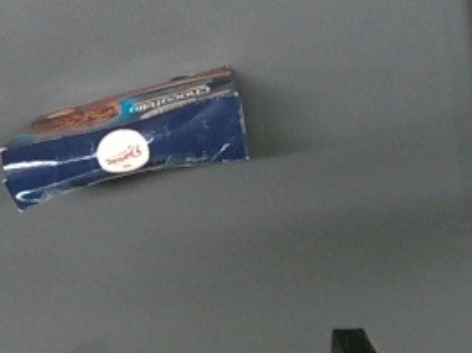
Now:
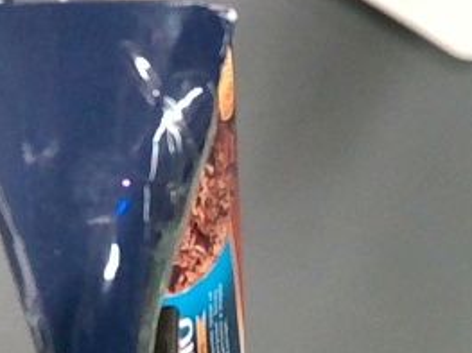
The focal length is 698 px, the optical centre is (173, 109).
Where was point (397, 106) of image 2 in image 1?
out of view
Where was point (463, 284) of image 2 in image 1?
out of view
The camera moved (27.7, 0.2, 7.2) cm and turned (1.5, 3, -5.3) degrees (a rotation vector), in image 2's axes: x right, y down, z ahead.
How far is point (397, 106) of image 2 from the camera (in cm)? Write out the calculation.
Match in image 1: out of view, so can't triangulate
Depth by eye ≈ 53.2 cm
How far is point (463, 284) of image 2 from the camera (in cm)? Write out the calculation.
Match in image 1: out of view, so can't triangulate
Depth by eye ≈ 55.7 cm
